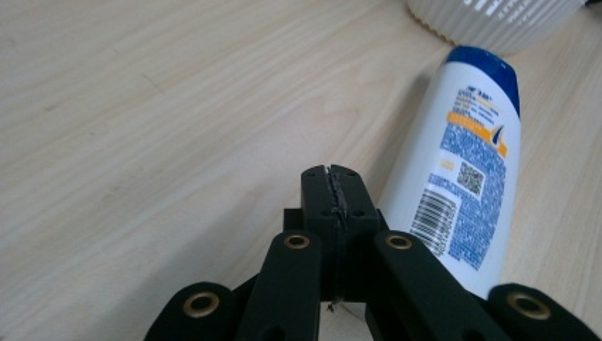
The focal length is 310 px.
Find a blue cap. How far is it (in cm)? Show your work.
Position in the image: (469, 54)
Edge pixels: (456, 47), (517, 93)
Size in pixels = √((517 - 456)² + (93 - 47)²) = 76 px
Actual size ≈ 4.3 cm
Distance from the camera = focal length × actual size / size in pixels = 310 × 4.3 / 76 = 17.5 cm
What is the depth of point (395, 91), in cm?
20.2
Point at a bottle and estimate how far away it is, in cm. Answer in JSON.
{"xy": [446, 202], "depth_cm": 12.7}
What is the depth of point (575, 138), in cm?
21.2
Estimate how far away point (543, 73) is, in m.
0.24
